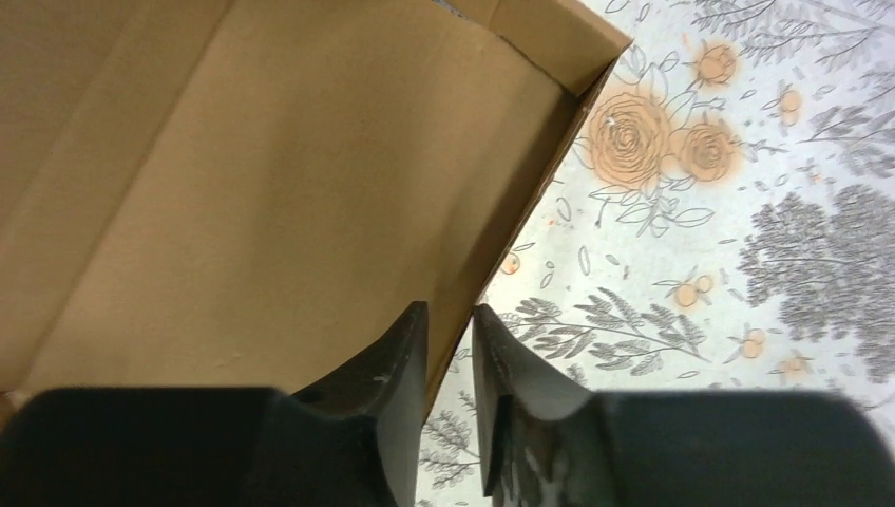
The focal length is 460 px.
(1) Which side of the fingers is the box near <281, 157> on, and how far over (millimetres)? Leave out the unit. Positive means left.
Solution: +64
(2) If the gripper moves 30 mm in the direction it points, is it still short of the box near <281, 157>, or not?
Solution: Yes.
